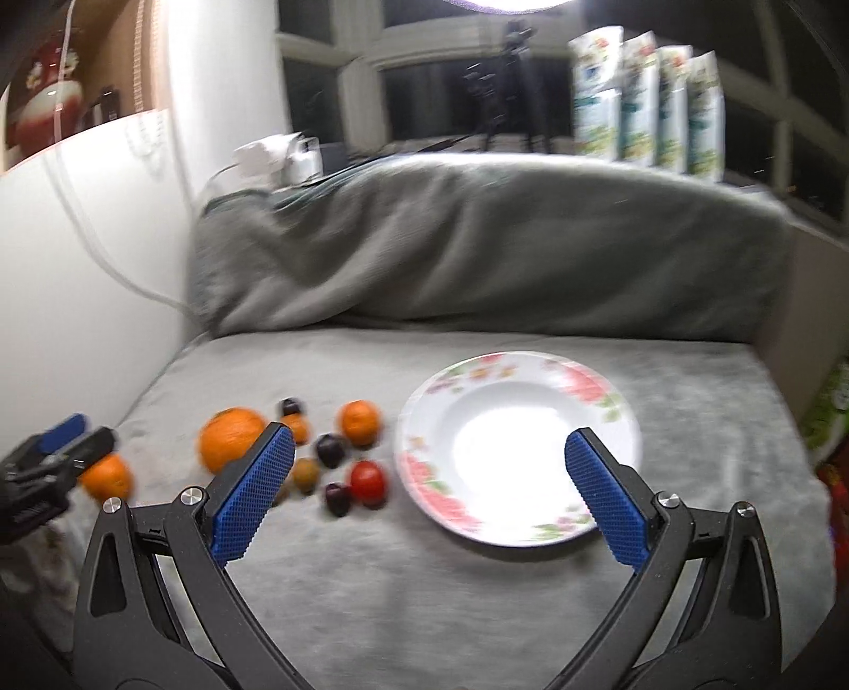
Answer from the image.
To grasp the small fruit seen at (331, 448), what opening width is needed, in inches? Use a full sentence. The width across the small fruit seen at (331, 448) works out to 1.1 in.
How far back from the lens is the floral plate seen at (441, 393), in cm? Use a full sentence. The floral plate seen at (441, 393) has a depth from the camera of 27.2 cm.
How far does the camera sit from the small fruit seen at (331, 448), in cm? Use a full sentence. In camera coordinates, the small fruit seen at (331, 448) has a depth of 24.5 cm.
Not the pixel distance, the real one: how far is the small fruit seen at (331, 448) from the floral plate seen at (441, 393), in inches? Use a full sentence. Measured point to point, the small fruit seen at (331, 448) and the floral plate seen at (441, 393) are 4.0 in apart.
